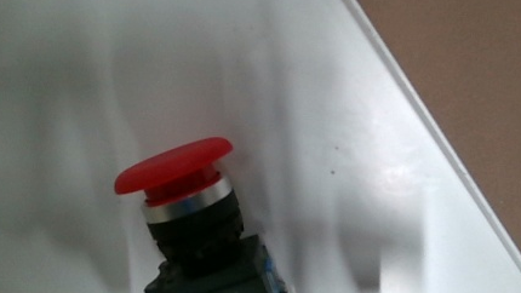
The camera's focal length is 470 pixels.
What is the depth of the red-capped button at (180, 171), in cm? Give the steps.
True size: about 3.4 cm
Edges: (123, 194), (225, 155)
Size in the image = sqrt((225 - 123)^2 + (194 - 155)^2) = 109 px
Depth = focal length * true size / size in the image = 470 * 3.4 / 109 = 14.7 cm
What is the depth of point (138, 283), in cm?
17.6
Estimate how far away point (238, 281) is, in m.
0.145
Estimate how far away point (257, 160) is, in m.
0.169
